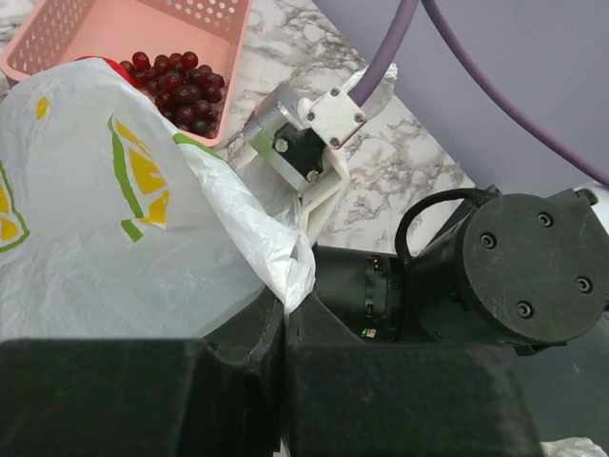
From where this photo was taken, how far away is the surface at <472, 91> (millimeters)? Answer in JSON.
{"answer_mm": 688}
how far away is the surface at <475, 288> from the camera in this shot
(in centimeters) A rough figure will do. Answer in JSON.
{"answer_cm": 13}
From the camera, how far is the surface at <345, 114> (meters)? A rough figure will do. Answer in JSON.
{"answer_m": 0.15}
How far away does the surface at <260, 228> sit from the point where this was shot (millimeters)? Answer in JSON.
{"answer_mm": 115}
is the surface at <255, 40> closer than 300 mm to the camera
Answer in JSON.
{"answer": false}
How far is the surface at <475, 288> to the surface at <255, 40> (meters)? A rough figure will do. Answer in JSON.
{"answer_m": 0.63}
